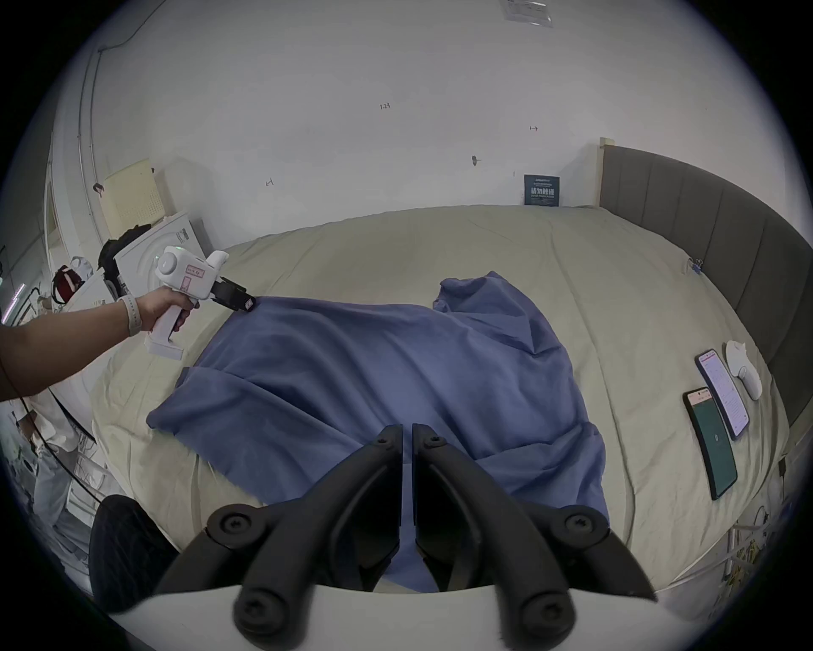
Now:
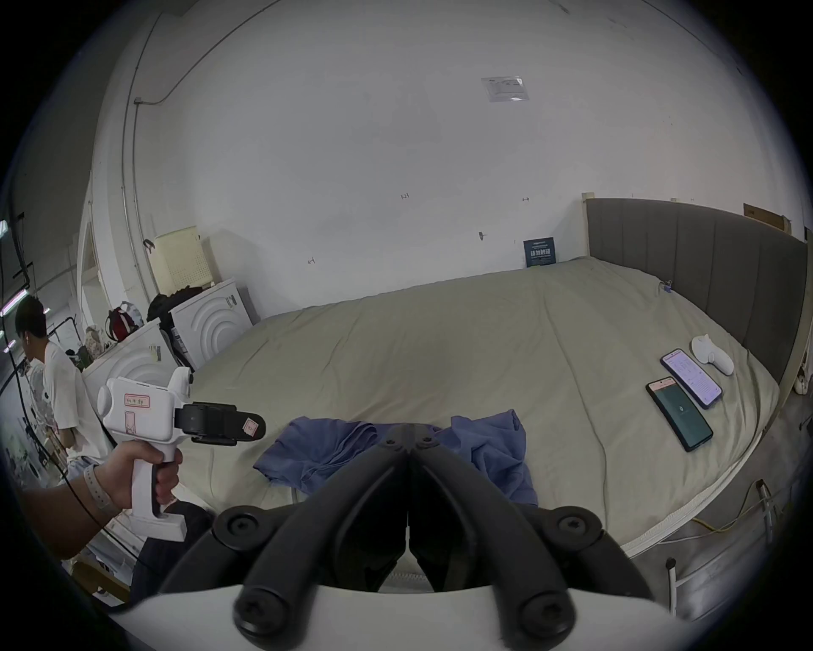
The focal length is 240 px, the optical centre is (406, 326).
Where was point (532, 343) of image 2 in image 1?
[540, 301]
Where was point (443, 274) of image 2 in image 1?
[424, 201]
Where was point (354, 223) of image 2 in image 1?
[320, 137]
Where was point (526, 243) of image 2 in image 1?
[527, 178]
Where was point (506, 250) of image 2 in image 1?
[503, 181]
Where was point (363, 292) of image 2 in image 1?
[327, 218]
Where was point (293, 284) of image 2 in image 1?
[249, 211]
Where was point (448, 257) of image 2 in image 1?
[431, 182]
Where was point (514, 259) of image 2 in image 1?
[510, 193]
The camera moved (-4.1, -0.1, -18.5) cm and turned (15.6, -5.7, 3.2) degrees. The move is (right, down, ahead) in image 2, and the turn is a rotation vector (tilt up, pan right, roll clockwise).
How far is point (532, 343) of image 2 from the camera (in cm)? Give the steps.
Same point in image 1: (540, 301)
Lens distortion: too large to triangulate
Depth by eye ~ 50.9 cm
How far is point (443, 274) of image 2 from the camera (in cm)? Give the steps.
Same point in image 1: (424, 201)
Lens distortion: too large to triangulate
Depth by eye ~ 126.2 cm
